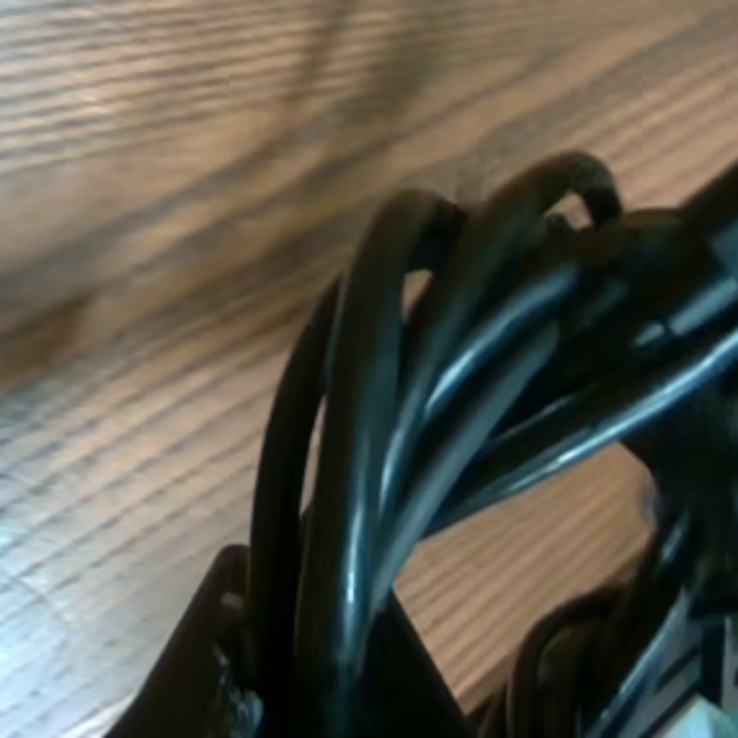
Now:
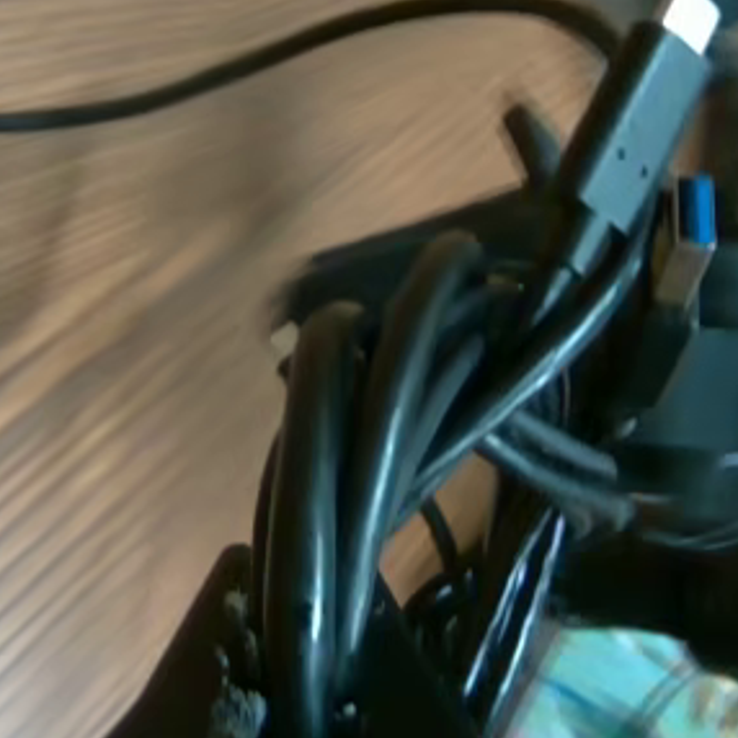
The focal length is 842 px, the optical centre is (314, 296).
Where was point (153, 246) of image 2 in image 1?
[529, 56]
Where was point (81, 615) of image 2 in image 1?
hidden
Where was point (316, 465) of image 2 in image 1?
on the gripper
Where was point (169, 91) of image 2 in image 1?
out of view
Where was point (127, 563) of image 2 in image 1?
hidden
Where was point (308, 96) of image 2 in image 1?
out of view
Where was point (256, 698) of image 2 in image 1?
on the gripper
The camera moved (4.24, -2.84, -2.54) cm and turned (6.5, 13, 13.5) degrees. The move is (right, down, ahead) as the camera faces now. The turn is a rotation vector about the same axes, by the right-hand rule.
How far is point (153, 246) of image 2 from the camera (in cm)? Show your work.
Match in image 1: (529, 56)
Lens distortion: small
Without the rotation = (529, 56) rotated by (-6.5, -13, -13.5) degrees = (285, 141)
Parallax in x = 285 - 153 = 132 px
Pixels from centre = 285 - 314 = -29 px
Depth = (focal length × move right - pixels from centre × move ahead) / parallax = (842 × 4.24 - (-29) × (-2.54)) / 132 = (3570.08 - 73.66) / 132 = 3496.42 / 132 = 26.5 cm
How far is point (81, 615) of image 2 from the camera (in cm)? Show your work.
Match in image 1: hidden, so can't triangulate
Depth ≈ 23.9 cm
